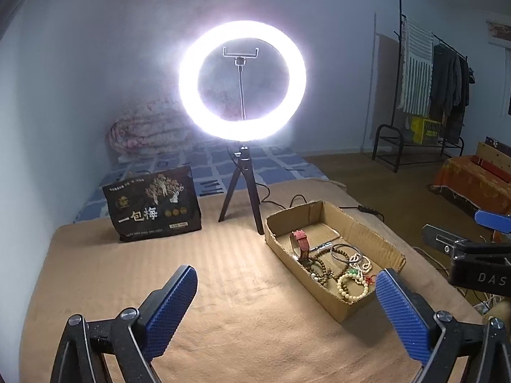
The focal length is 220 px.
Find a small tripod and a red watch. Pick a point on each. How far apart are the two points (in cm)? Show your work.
Small tripod: pixel (244, 168), depth ≈ 49.3 cm
Red watch: pixel (298, 237), depth ≈ 40.6 cm
Offset in the image plane ≈ 18.5 cm
Depth offset = 49.3 - 40.6 = 8.7 cm
Distance = √(offset in the image plane² + depth offset²) = √(18.5² + 8.7²) = 20.4 cm
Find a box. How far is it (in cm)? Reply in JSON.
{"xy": [324, 223], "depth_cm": 54.3}
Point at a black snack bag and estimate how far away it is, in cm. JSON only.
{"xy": [159, 204], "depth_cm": 46.5}
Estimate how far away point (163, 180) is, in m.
0.449
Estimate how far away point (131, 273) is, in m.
0.371
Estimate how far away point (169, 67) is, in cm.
112.9
